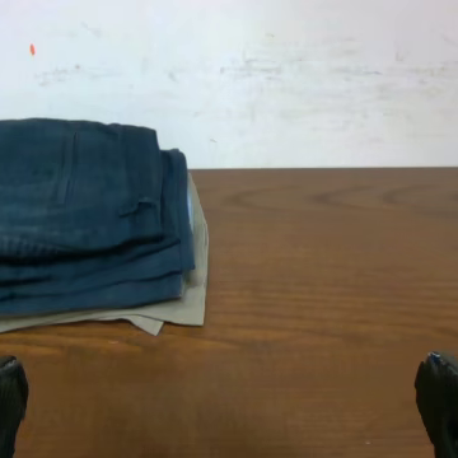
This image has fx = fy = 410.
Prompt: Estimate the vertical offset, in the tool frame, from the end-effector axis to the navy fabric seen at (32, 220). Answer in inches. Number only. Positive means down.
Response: 2.4

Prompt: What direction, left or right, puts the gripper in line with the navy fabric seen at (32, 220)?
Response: left

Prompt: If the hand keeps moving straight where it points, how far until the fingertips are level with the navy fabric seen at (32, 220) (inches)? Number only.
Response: 8.5

